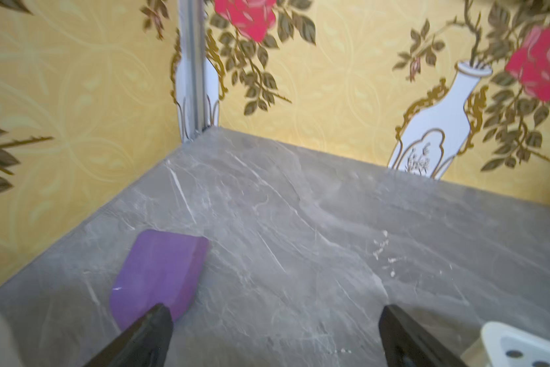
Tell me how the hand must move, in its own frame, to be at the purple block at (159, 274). left: 10.8 cm, down: 7.4 cm, forward: 9.3 cm
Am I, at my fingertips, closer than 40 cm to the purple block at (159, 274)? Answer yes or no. yes
